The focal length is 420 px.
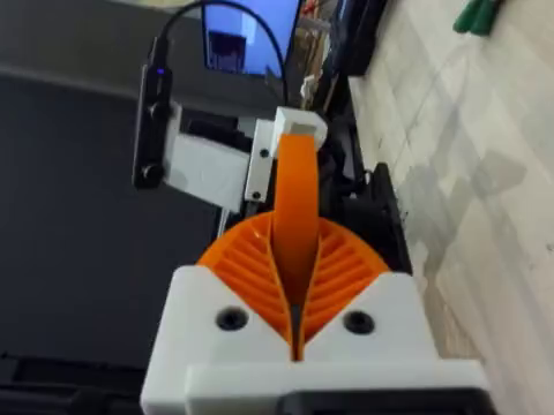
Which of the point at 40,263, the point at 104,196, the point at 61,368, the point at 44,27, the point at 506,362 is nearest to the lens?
the point at 506,362

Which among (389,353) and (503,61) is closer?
(389,353)

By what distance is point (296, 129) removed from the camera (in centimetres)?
31.3

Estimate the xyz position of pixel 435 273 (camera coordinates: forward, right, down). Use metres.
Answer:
(0.416, 0.157, 0.066)

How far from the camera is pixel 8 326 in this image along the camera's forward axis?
82.62 inches

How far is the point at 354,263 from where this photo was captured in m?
0.162

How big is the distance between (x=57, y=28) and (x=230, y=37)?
244.7 cm

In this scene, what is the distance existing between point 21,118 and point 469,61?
132.80 inches

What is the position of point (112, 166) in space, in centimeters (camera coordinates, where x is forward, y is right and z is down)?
(290.8, -112.9, -28.2)

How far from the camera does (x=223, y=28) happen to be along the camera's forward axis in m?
1.650

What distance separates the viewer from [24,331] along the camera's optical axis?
2095 mm

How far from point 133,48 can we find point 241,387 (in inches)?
149.92

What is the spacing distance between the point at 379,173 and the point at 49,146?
2909mm

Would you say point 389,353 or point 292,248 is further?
point 292,248

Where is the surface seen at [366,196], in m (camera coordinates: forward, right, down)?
(0.632, 0.134, -0.017)

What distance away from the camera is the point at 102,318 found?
2.188 m

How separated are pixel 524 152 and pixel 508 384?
17.0 centimetres

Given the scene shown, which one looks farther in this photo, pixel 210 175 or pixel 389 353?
pixel 210 175

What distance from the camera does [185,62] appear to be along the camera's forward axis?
3403mm

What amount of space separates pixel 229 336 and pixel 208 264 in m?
0.040

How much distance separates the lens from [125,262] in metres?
2.426

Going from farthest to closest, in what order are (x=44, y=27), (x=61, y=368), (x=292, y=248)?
(x=44, y=27) > (x=61, y=368) > (x=292, y=248)

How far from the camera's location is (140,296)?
2.298m
